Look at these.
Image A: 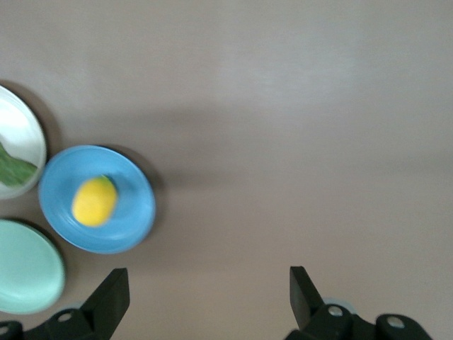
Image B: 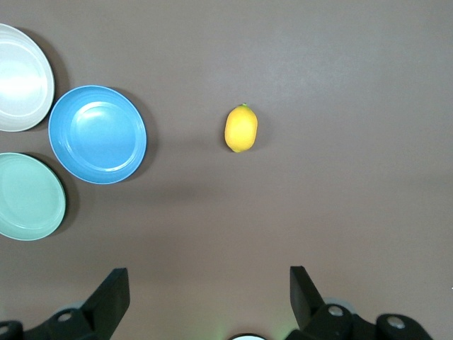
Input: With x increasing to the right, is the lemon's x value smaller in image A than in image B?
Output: yes
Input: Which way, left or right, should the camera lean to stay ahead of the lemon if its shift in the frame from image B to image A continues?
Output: left
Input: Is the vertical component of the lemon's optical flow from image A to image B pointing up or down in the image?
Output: up
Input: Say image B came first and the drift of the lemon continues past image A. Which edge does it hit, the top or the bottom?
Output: the bottom
